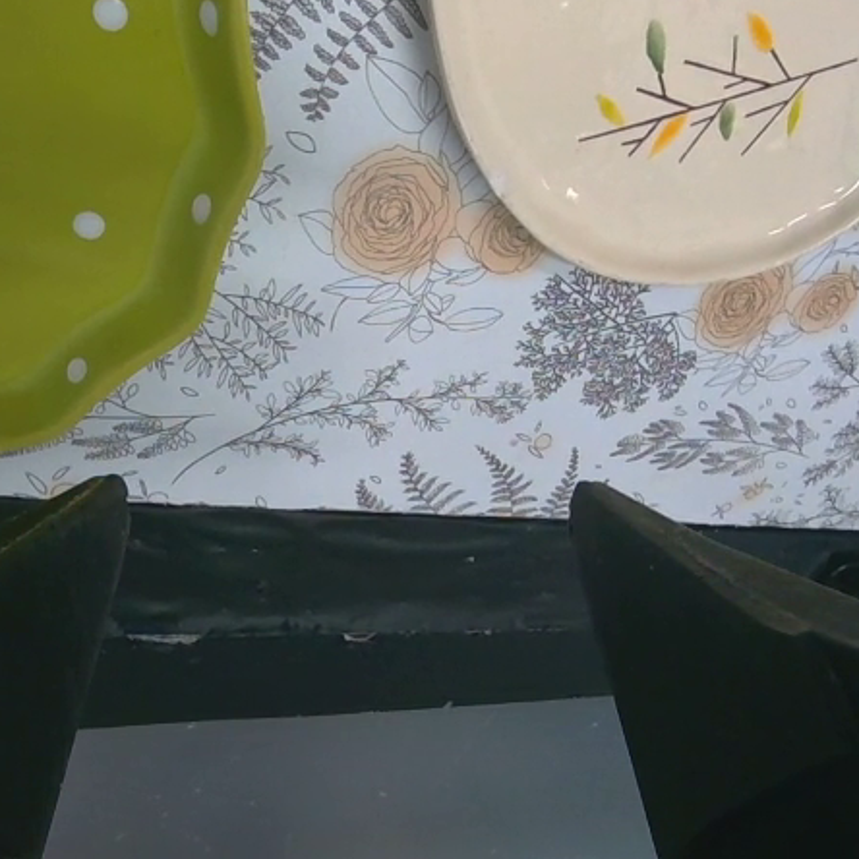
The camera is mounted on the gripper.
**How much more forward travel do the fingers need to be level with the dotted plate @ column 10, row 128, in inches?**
about 3.2 in

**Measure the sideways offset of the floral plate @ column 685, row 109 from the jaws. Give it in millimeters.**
101 mm to the right

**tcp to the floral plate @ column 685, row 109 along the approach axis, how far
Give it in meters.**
about 0.135 m

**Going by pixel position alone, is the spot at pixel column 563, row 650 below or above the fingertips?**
below

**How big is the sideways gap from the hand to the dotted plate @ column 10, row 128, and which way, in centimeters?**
8.0 cm to the left

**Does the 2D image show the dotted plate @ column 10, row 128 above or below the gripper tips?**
above

